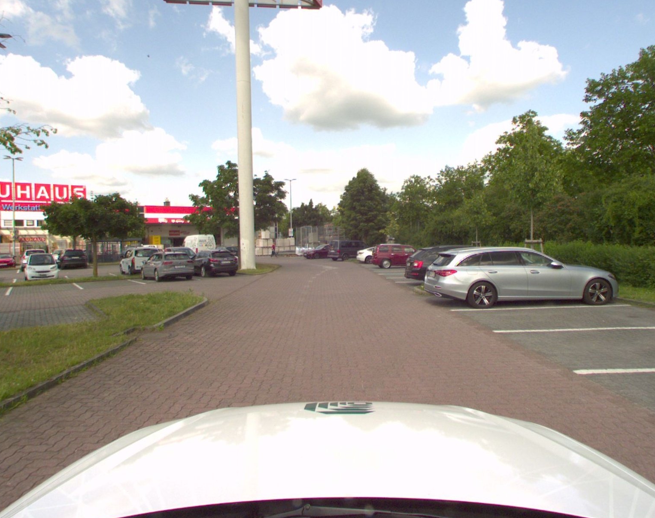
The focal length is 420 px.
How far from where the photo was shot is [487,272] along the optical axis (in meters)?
9.91

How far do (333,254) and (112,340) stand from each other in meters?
33.5

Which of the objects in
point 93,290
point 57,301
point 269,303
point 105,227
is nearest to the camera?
point 269,303

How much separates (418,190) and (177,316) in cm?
6211

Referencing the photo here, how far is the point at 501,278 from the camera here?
9.54 m

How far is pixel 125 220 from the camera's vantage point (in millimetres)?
22402

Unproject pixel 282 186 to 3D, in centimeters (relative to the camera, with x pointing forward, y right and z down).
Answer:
(2879, -316, -497)

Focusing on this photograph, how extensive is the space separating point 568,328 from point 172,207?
262 feet

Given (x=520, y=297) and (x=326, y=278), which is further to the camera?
(x=326, y=278)

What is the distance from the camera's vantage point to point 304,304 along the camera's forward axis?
1090 cm

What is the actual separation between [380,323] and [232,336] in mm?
2844

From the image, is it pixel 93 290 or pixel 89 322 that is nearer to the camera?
pixel 89 322

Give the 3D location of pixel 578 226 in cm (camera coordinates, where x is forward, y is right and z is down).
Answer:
(2050, 1246, -161)

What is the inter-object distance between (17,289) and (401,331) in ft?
65.7

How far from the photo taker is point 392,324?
8.08 m

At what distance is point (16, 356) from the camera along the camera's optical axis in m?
5.61

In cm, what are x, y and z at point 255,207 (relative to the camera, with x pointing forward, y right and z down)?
(2797, -485, -345)

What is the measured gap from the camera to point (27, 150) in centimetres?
573

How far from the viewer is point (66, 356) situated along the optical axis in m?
5.70

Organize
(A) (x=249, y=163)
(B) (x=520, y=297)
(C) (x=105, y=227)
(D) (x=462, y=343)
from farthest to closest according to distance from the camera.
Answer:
1. (A) (x=249, y=163)
2. (C) (x=105, y=227)
3. (B) (x=520, y=297)
4. (D) (x=462, y=343)

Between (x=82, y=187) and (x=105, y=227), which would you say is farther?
(x=82, y=187)

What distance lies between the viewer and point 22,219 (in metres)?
65.7

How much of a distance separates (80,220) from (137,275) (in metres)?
4.60
